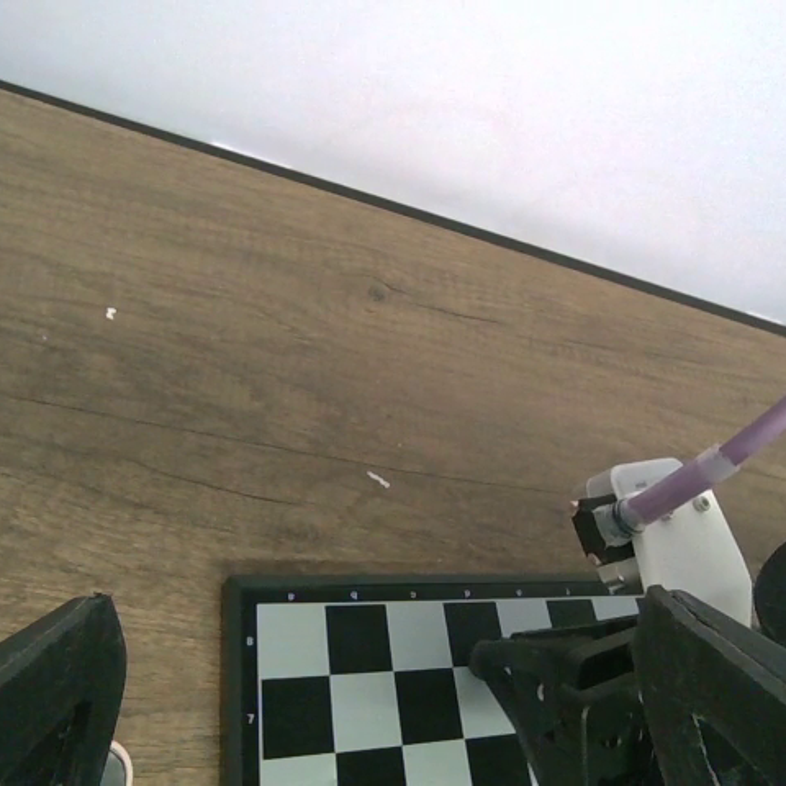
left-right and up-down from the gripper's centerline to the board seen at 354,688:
Left 1.1cm / down 17.2cm.
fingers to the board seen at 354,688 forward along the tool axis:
13.8cm.
